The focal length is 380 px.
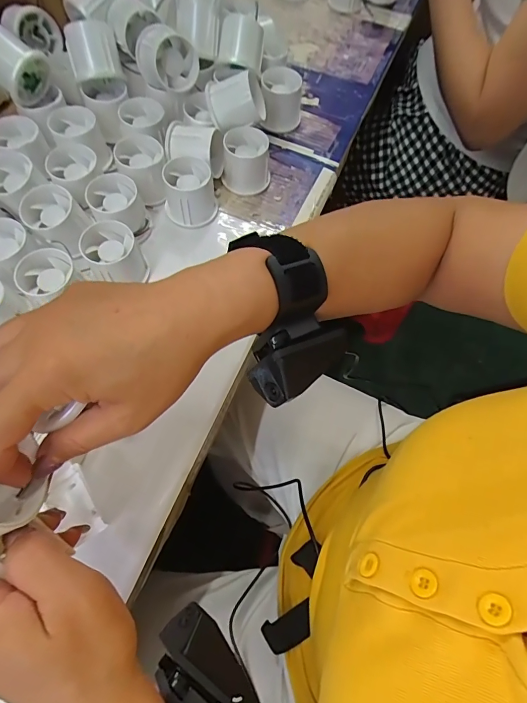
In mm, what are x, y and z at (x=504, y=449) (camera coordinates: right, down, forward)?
(116, 47, 182)

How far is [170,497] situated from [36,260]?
0.818ft

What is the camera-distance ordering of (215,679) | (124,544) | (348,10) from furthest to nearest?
(348,10), (124,544), (215,679)

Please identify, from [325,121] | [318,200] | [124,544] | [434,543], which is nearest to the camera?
[434,543]

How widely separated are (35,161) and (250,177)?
0.230 m

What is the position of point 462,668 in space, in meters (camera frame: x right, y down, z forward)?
(0.081, 0.130, 0.155)

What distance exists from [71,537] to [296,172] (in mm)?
437

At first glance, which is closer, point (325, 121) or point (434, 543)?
point (434, 543)

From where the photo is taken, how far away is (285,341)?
224 millimetres

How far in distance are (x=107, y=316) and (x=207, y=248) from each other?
0.834ft

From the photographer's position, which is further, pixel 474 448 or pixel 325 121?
pixel 325 121

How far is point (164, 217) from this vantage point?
42.3 centimetres

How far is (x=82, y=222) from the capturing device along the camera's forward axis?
37.7 centimetres

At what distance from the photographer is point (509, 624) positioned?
0.492 feet

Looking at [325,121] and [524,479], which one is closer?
[524,479]

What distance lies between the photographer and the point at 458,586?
0.171 m

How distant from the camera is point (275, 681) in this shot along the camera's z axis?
395 millimetres

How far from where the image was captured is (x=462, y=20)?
1.635 feet

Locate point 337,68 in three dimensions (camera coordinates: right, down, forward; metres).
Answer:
(0.111, -0.424, 0.568)

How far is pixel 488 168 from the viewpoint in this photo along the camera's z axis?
0.658 metres

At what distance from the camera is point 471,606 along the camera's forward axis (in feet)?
0.535

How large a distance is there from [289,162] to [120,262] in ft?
0.820

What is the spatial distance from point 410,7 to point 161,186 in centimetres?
59.4
